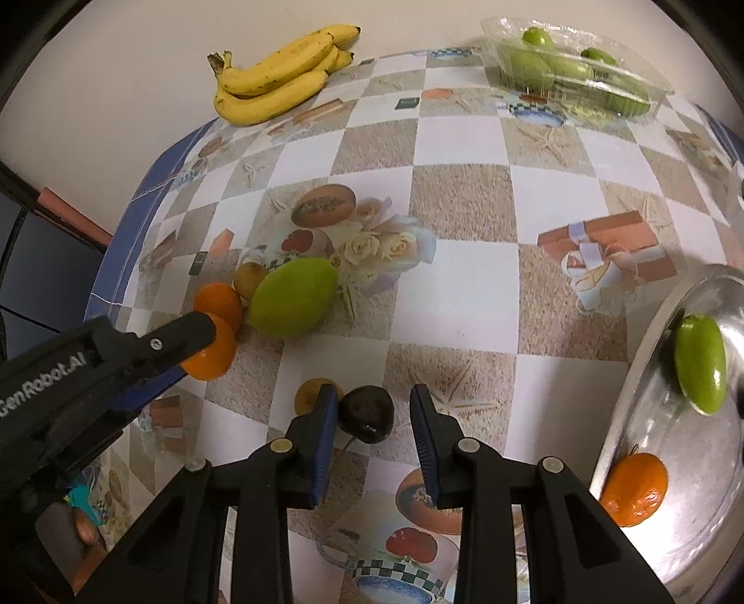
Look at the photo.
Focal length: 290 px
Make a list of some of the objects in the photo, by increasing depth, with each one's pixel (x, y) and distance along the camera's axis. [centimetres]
- orange tangerine: [212, 362], 12.9 cm
- small brown round fruit: [305, 397], 13.4 cm
- green fruit: [289, 301], 14.2 cm
- orange tangerine: [220, 299], 16.4 cm
- small brown round fruit: [248, 276], 17.1 cm
- yellow banana bunch: [253, 111], 26.8 cm

